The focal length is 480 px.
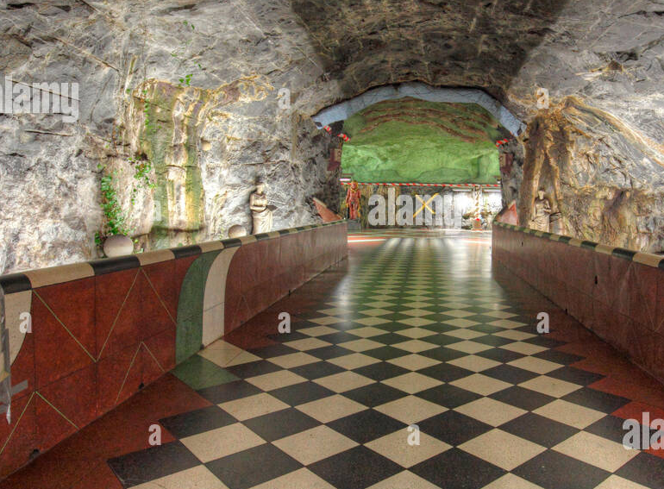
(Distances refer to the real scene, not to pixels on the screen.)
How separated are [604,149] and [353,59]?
20.6 ft

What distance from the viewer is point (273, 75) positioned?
432 inches

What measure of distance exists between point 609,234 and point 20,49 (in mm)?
12340

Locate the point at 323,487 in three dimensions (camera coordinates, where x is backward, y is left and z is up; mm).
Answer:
(-2046, 16, -1035)

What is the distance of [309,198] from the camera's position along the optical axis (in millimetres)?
15819

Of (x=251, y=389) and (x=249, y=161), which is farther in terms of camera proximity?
(x=249, y=161)

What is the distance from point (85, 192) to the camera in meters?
8.60

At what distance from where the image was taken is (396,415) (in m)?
2.76

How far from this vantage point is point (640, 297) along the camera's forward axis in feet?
10.9

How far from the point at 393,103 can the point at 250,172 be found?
20.9ft

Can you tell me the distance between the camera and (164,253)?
3724 millimetres

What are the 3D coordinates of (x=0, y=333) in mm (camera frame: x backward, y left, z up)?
(-2334, 1385, -386)

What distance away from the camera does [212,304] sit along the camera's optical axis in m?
4.48

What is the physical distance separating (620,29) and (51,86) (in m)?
8.24

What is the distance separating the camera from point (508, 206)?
58.4 feet

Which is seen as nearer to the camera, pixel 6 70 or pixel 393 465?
pixel 393 465

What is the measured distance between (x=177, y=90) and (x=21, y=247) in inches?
176

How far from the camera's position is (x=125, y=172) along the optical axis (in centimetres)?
961

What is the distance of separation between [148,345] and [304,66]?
29.2 feet

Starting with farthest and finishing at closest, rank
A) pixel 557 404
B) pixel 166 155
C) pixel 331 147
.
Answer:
pixel 331 147 → pixel 166 155 → pixel 557 404

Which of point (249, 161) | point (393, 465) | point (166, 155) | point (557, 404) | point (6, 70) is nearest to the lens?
point (393, 465)

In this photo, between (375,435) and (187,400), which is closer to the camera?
(375,435)

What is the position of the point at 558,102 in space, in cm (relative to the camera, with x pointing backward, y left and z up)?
(-1020, -522, 327)
